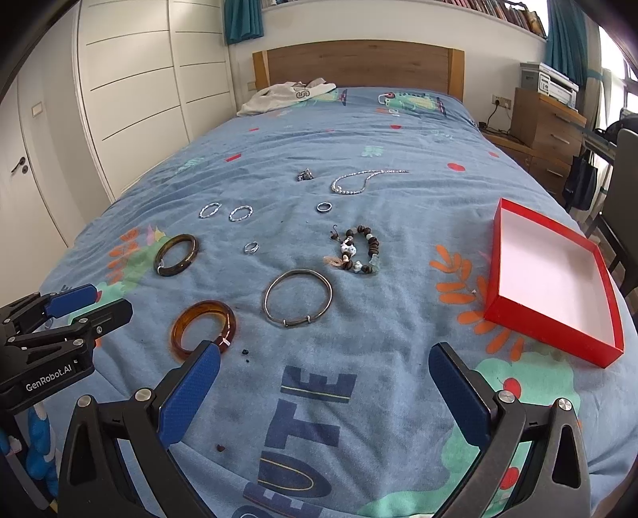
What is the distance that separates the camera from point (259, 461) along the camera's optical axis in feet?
0.480

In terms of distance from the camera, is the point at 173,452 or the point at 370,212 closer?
the point at 173,452

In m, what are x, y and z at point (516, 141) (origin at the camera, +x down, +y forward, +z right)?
(-0.902, 1.126, 1.319)

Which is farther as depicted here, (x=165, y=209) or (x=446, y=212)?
(x=165, y=209)

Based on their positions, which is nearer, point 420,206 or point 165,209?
point 420,206

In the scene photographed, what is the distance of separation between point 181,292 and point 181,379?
0.759 feet

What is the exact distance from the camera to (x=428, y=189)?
1.258ft

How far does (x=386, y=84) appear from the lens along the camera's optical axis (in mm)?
1316

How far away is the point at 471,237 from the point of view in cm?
28.7

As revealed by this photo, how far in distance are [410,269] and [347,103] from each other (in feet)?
4.223

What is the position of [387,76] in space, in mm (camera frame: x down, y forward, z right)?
(-1363, 1275, 439)

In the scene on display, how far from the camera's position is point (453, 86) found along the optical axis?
117.6 cm

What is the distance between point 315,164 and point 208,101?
1625mm

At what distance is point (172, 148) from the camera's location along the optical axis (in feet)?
3.850

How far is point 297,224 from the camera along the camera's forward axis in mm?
323

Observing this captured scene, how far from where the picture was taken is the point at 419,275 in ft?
0.811

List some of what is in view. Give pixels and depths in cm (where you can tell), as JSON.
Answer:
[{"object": "amber bangle", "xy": [203, 328]}, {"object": "beaded bracelet", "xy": [359, 249]}, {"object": "dark brown bangle", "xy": [176, 255]}, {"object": "chain necklace", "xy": [361, 181]}, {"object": "white garment", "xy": [287, 96], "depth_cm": 119.4}, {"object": "silver bangle", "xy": [298, 293]}]

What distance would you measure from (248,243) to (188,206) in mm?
199
